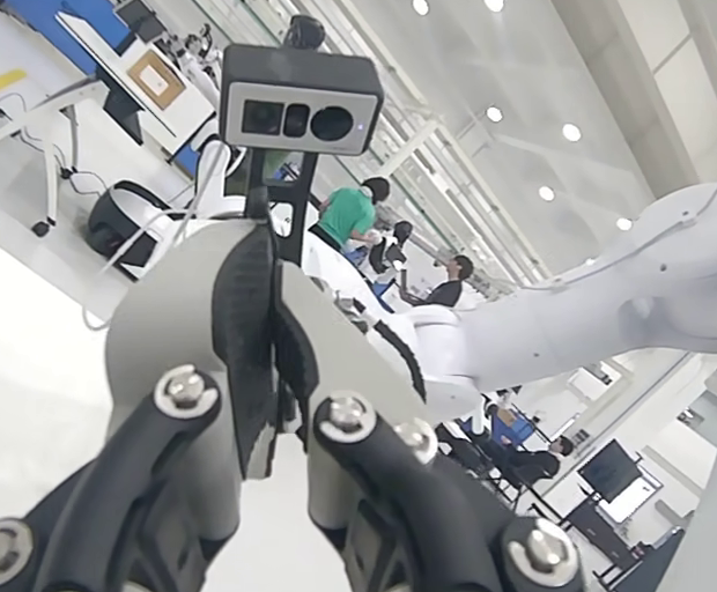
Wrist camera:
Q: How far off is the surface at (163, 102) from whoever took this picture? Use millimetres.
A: 2291 mm
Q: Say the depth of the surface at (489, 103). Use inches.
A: 239.8 in
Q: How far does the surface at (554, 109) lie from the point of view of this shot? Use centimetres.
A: 574.8 cm
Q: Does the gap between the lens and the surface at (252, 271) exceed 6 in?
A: No
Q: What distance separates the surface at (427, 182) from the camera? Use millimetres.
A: 6321 mm
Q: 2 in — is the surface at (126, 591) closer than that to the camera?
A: No
